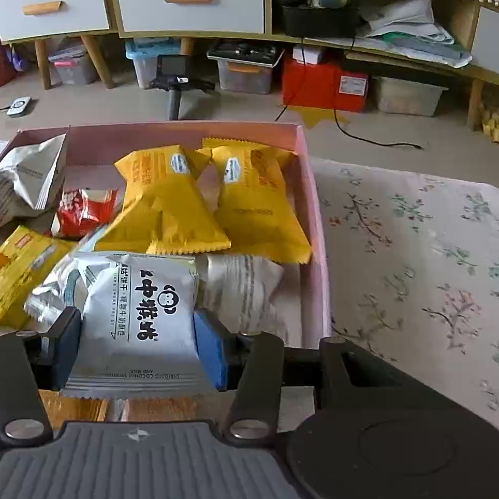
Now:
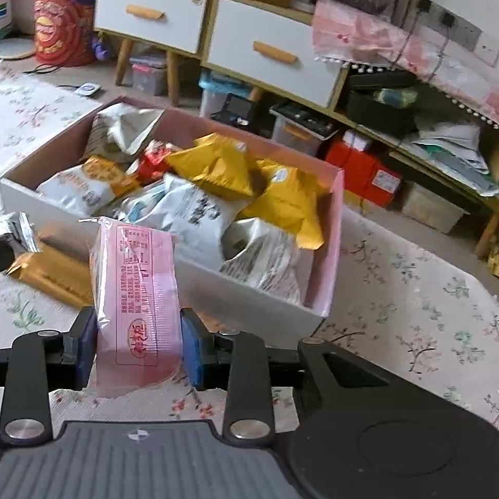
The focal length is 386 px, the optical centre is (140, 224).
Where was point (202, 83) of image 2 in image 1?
[128, 54]
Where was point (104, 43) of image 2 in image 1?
[18, 52]
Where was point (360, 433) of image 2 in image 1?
on the gripper
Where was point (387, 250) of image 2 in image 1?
[383, 197]
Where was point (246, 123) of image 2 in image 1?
[186, 80]
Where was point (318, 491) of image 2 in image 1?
on the gripper
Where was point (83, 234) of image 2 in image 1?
hidden
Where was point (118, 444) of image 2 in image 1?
on the gripper
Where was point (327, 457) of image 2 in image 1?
on the gripper
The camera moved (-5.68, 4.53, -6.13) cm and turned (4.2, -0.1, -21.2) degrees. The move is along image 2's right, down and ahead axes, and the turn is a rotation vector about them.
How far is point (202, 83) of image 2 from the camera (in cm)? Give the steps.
Same point in image 1: (128, 54)
Lens distortion: too large to triangulate
Depth ≈ 108.3 cm
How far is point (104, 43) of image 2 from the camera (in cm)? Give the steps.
Same point in image 1: (18, 52)
Lens distortion: too large to triangulate
Depth ≈ 121.8 cm
